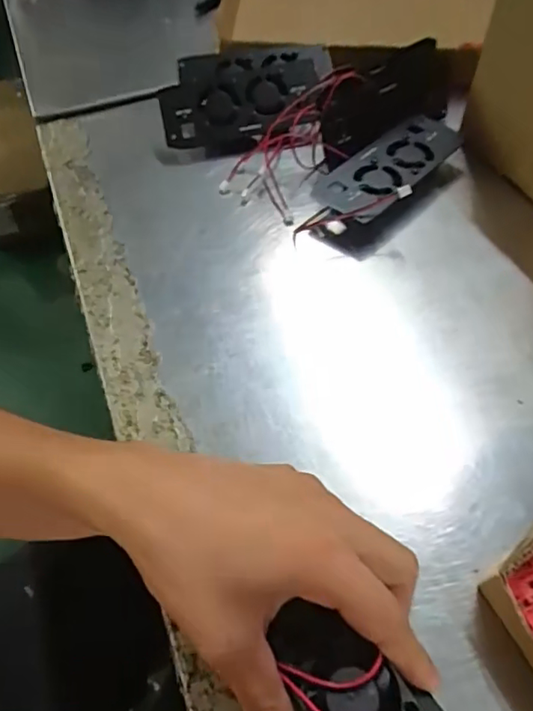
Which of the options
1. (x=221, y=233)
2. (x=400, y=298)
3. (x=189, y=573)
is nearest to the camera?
(x=189, y=573)

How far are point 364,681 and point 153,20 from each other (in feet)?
2.444

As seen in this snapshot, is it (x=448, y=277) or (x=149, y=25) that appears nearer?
(x=448, y=277)

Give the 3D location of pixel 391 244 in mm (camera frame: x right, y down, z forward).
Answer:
(98, -87, 436)

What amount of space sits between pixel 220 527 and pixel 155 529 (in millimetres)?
25

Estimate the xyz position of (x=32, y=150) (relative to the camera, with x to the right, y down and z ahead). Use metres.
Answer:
(-0.615, -0.540, 1.464)

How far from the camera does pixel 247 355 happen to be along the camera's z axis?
0.361 meters

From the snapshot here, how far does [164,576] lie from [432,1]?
0.749m

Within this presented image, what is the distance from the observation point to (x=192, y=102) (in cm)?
47.6

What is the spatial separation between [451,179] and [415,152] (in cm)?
4.6

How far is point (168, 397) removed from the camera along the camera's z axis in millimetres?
348

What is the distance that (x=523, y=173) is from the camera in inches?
18.01

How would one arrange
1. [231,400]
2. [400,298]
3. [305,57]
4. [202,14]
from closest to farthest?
[231,400]
[400,298]
[305,57]
[202,14]

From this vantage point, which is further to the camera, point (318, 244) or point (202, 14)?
point (202, 14)

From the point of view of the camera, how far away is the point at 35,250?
156.1 cm

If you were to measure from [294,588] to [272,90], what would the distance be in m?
0.436

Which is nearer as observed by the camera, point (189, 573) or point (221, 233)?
point (189, 573)

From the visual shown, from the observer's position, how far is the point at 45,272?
1.578m

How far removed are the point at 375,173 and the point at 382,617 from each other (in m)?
0.332

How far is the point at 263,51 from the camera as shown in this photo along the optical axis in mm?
514

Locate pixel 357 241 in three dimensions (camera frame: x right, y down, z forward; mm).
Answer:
(70, -88, 427)

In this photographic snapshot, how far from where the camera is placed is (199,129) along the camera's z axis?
0.486 m

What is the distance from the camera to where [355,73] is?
459 millimetres
